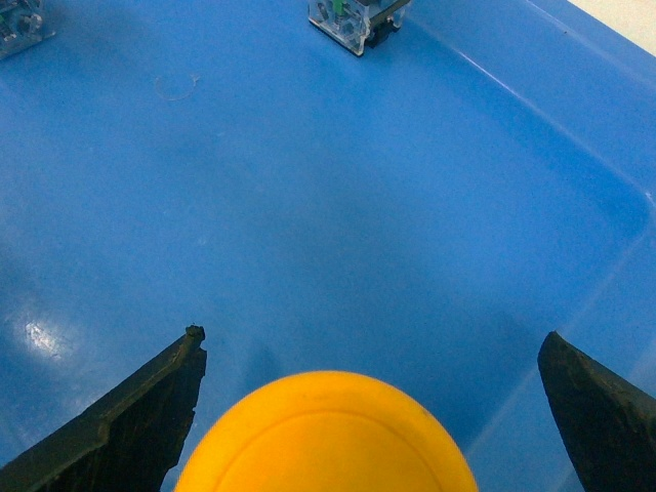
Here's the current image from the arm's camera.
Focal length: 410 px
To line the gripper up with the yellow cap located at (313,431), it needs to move 12 millimetres to the left.
